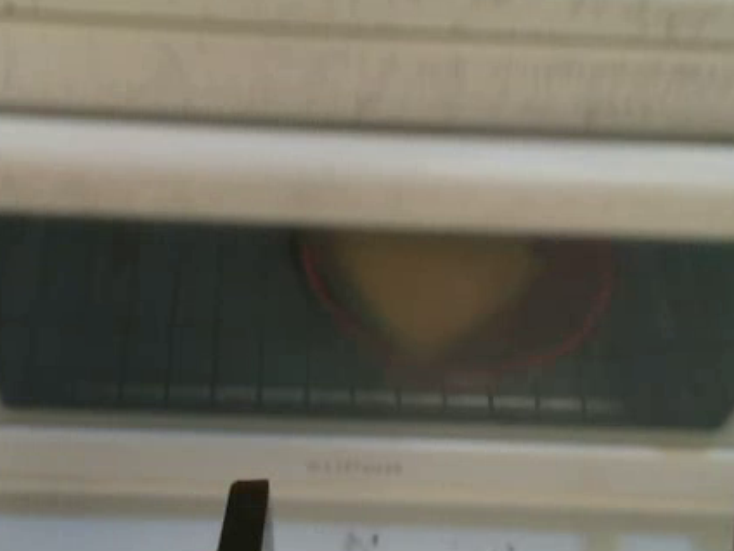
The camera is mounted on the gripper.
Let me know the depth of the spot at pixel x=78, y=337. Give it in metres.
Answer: 0.426 metres
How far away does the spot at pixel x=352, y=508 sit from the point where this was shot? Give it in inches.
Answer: 21.0 inches
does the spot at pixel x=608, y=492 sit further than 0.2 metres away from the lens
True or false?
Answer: True
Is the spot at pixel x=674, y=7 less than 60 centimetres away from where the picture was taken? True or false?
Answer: True
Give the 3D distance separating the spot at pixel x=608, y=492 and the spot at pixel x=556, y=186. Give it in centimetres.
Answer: 25.4 centimetres
